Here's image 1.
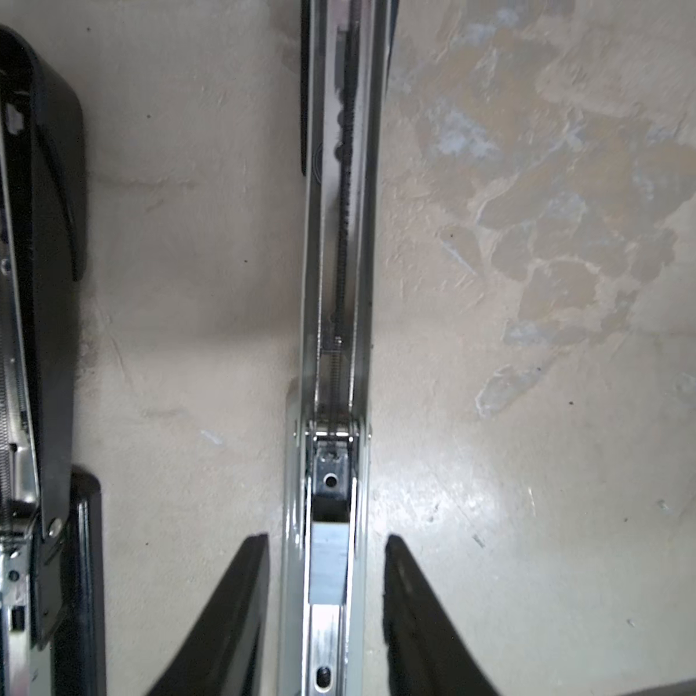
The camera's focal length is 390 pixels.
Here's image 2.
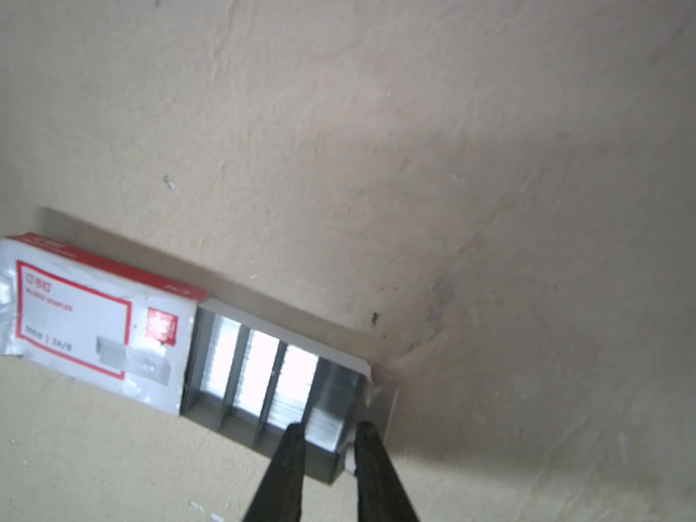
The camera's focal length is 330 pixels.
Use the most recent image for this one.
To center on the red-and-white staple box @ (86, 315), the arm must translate left.
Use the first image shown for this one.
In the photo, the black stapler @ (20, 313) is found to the left of the gripper.
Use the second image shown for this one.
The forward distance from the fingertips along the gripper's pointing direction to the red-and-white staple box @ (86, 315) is 1.0 inches.
